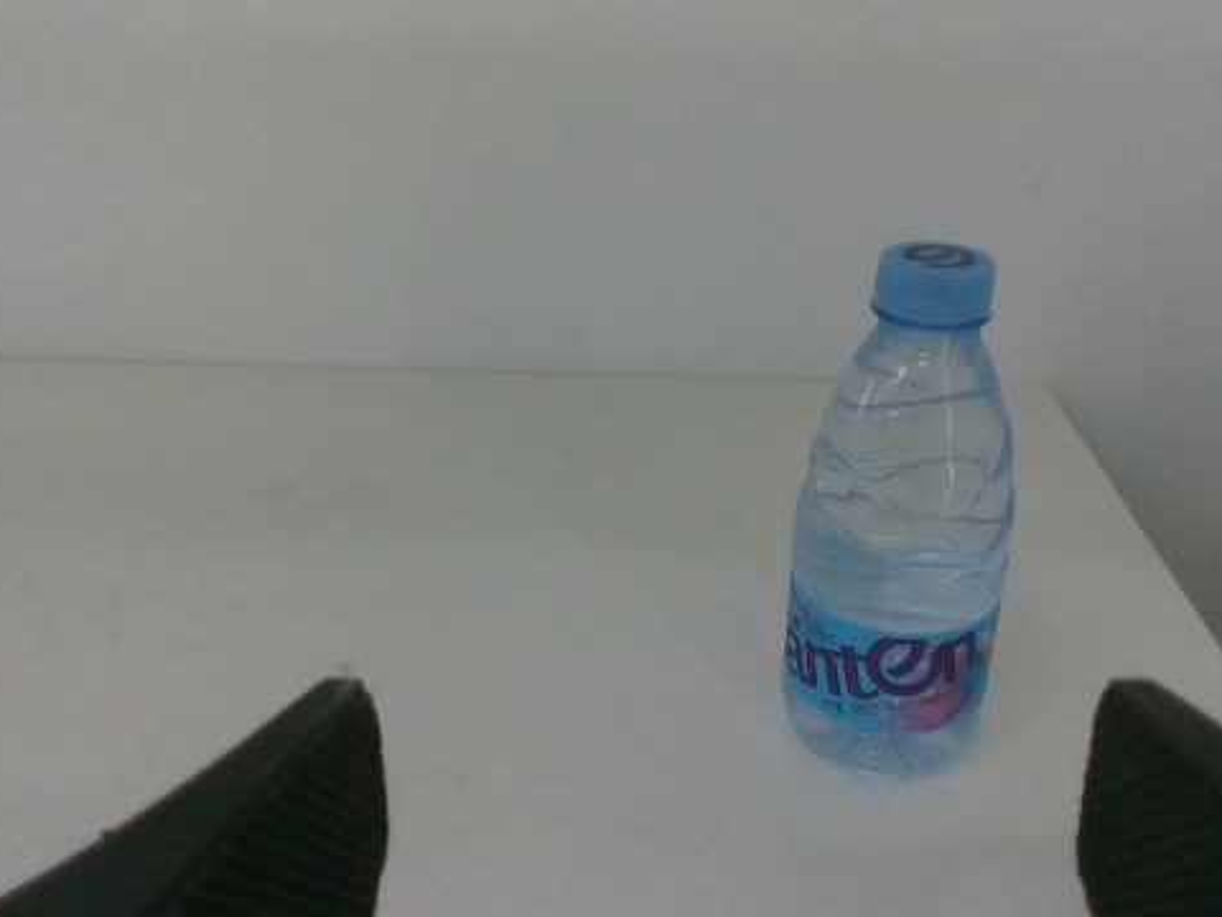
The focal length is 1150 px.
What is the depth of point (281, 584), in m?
0.457
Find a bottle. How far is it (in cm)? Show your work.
Location: (905, 520)
Edge pixels: (873, 776), (936, 242)
Apparent span = √((936 − 873)² + (776 − 242)²) = 538 px
Physical span ≈ 16.8 cm
Depth = focal length × physical span / apparent span = 1150 × 16.8 / 538 = 35.9 cm
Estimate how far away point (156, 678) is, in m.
0.402
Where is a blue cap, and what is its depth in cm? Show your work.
Location: (938, 276)
Edge pixels: (878, 276), (991, 292)
Apparent span = √((991 − 878)² + (292 − 276)²) = 114 px
Physical span ≈ 3.0 cm
Depth = focal length × physical span / apparent span = 1150 × 3.0 / 114 = 30.3 cm
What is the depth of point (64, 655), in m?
0.410
